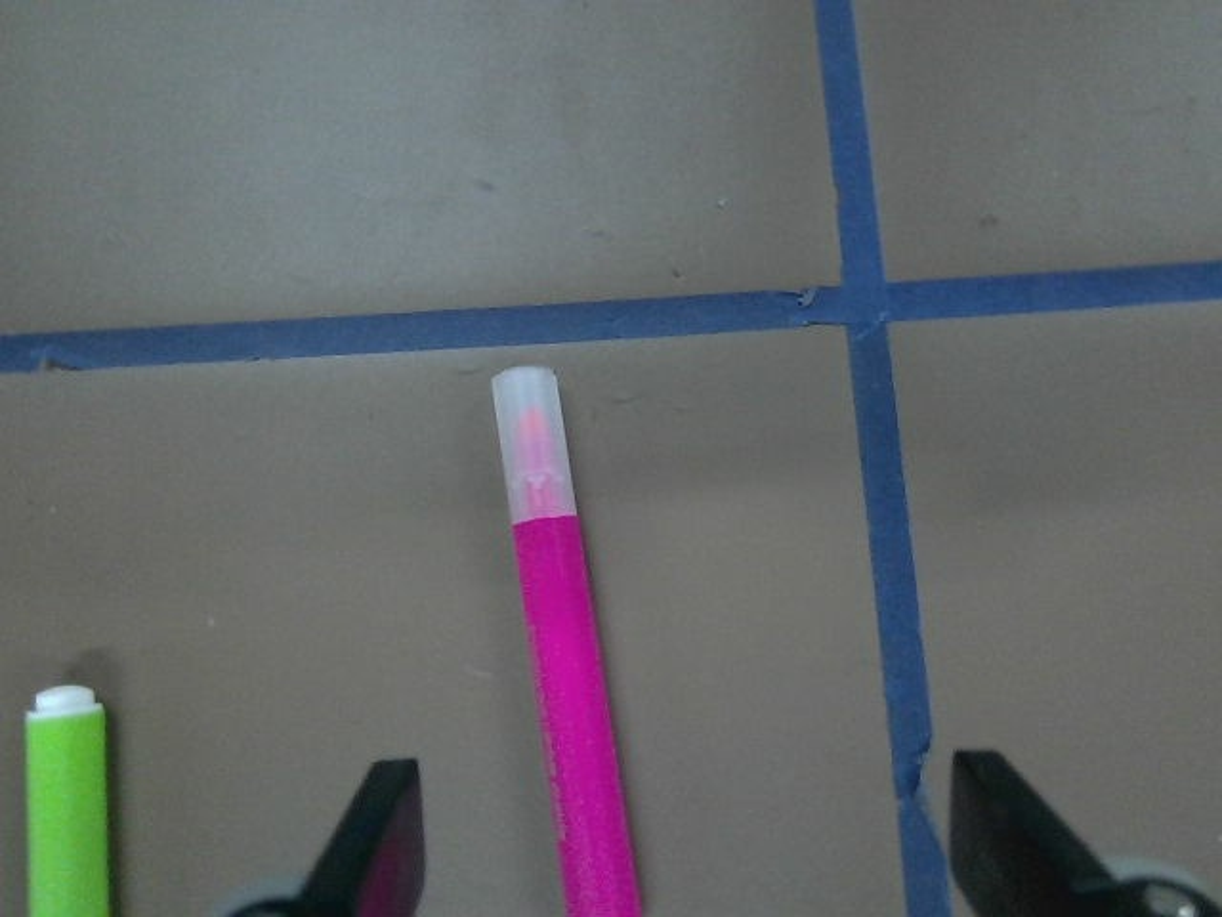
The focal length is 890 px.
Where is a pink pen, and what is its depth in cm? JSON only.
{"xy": [569, 686], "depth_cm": 19.8}
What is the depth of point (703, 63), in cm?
22.9
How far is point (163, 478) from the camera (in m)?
0.216
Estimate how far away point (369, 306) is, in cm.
22.2
